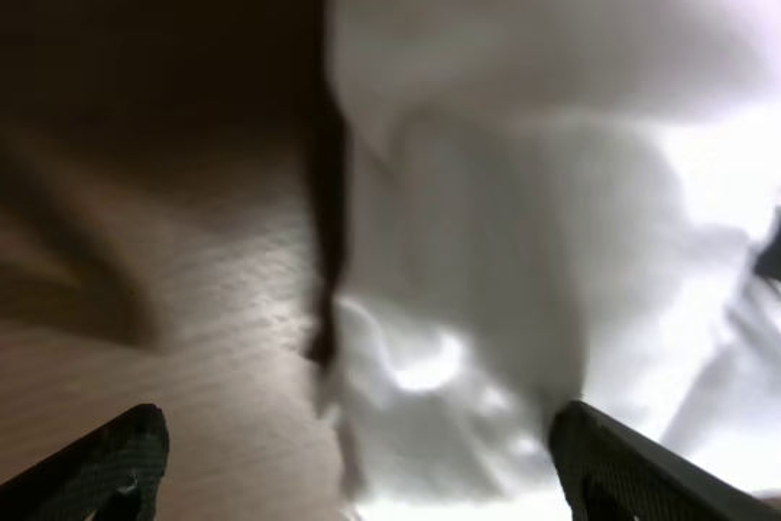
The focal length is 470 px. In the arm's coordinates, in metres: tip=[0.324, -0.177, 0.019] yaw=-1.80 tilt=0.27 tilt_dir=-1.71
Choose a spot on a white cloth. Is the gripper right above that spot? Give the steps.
White cloth: pixel (548, 248)
Where the gripper would land: (336, 368)
Gap right in the picture ≈ 0.044 m
Gap up in the picture ≈ 0.032 m
Picture right, in the arm's axes = (cos(yaw), sin(yaw)) = (cos(-1.80), sin(-1.80)) = (-0.227, -0.974)
Picture up, in the arm's axes = (-sin(yaw), cos(yaw)) = (0.974, -0.227)
Move = gap right * picture right + gap up * picture up = 0.044 * (-0.227, -0.974) + 0.032 * (0.974, -0.227) = (0.021, -0.050) m
Target = tip + move = (0.324, -0.177) + (0.021, -0.050) = (0.345, -0.227) m
Length of the move = sqrt(0.021^2 + (-0.050)^2) = 0.054 m
Lined up (within 0.02 m)? 0.054 >= 0.02, so no
